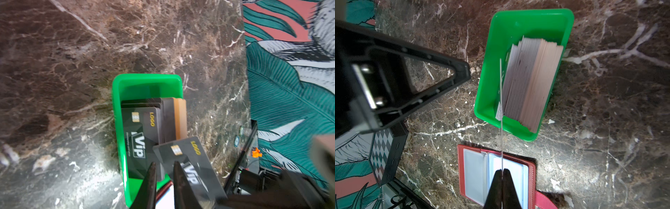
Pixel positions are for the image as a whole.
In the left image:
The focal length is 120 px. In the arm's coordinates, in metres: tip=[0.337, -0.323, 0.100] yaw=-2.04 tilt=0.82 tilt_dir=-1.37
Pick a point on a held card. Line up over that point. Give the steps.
Held card: pixel (189, 154)
Going straight down, the gripper lands at: (128, 146)
Offset right in the image ≈ 0.038 m
Offset up in the image ≈ -0.001 m
Image right, in the arm's axes = (cos(yaw), sin(yaw)) = (cos(-2.04), sin(-2.04)) = (-0.452, -0.892)
Image up, in the arm's axes = (-sin(yaw), cos(yaw)) = (0.892, -0.452)
Move = offset right × image right + offset up × image up = 0.038 × (-0.452, -0.892) + (-0.001) × (0.892, -0.452) = (-0.018, -0.033) m
New position = tip + move = (0.337, -0.323) + (-0.018, -0.033) = (0.319, -0.356) m
Length of the move = √((-0.018)² + (-0.033)²) = 0.038 m
Lined up before moving (within 0.02 m)? 0.038 ≥ 0.02, so no
